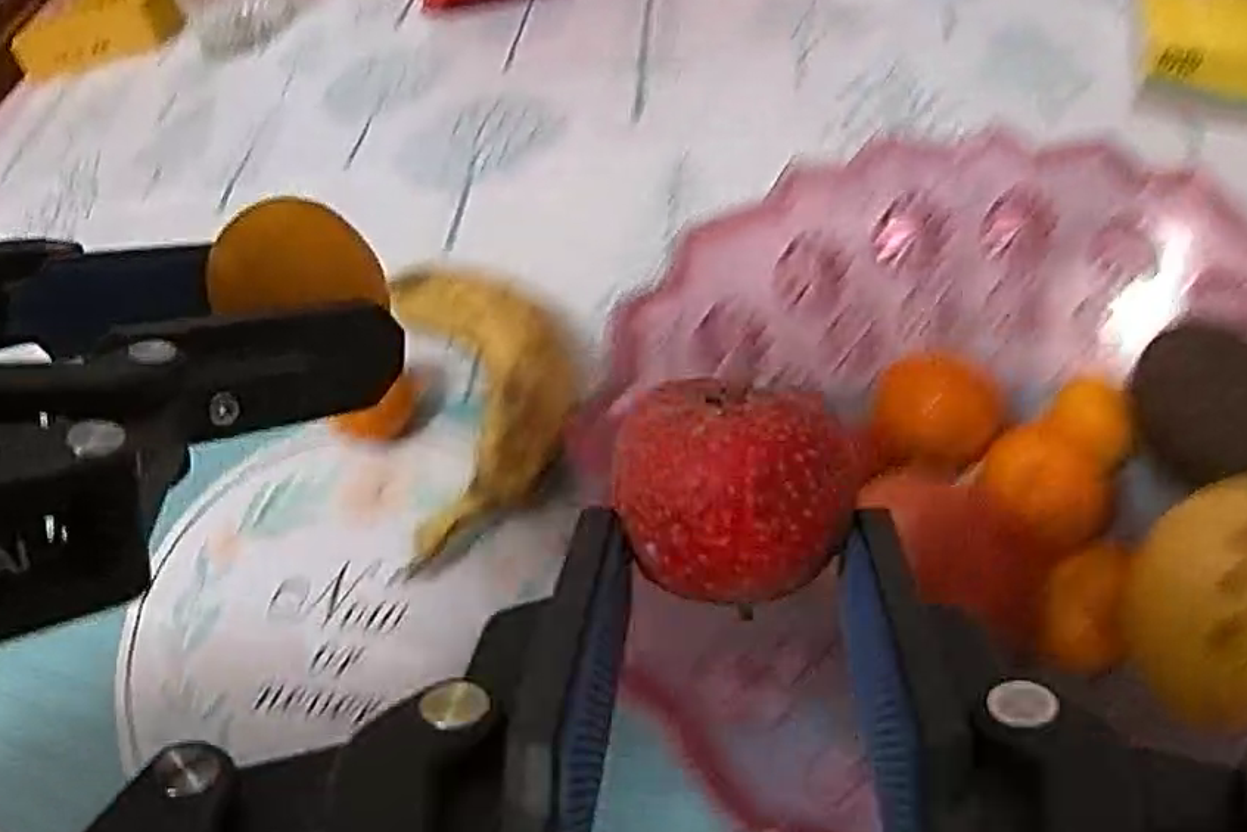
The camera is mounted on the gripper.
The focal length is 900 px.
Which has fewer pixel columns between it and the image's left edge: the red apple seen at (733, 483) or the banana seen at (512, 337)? the banana
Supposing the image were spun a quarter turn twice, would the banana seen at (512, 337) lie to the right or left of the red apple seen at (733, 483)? right
